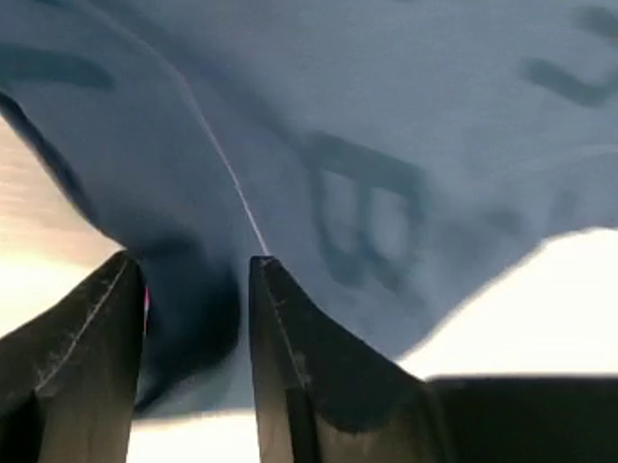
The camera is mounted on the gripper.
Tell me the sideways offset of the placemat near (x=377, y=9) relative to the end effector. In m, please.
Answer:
0.050 m right, approximately.
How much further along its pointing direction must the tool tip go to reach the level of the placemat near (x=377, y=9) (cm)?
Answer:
8.9 cm along the approach axis.
